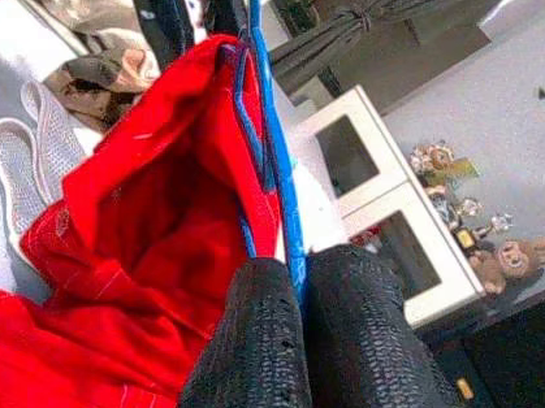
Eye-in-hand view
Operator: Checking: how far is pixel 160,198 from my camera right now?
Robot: The camera is 23.3 centimeters from pixel 160,198.
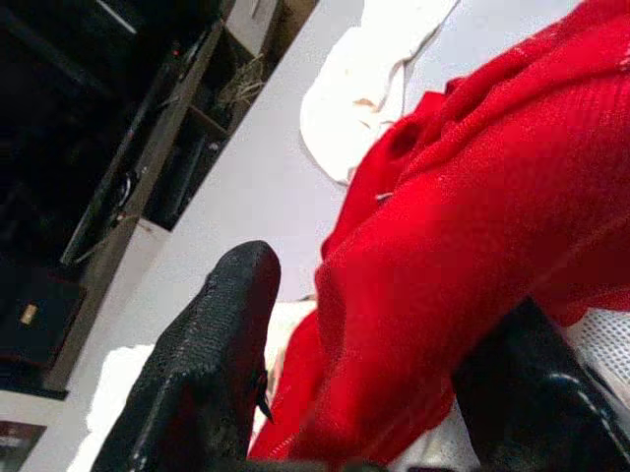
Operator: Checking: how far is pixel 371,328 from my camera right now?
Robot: The camera is 6.8 centimeters from pixel 371,328.
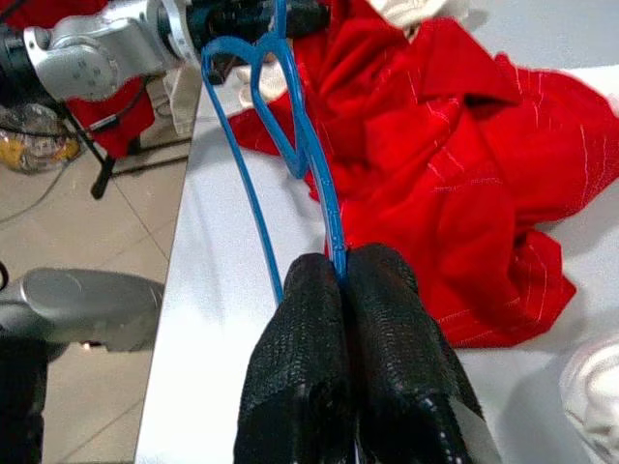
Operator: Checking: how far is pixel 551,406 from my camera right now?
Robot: The camera is 19.2 centimeters from pixel 551,406.
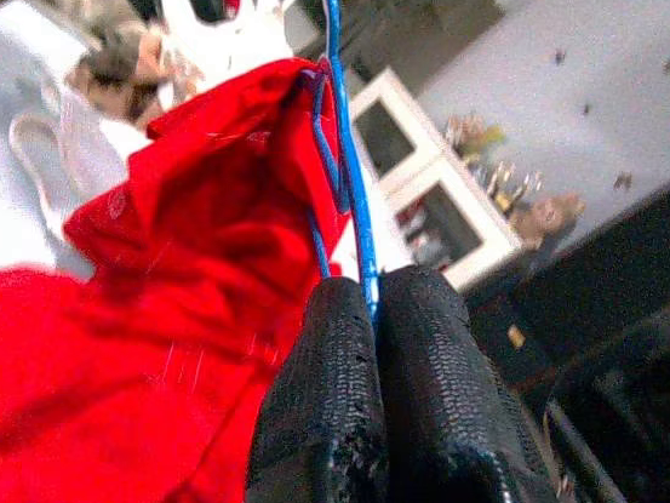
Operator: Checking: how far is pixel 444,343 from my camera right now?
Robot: The camera is 6.8 centimeters from pixel 444,343.
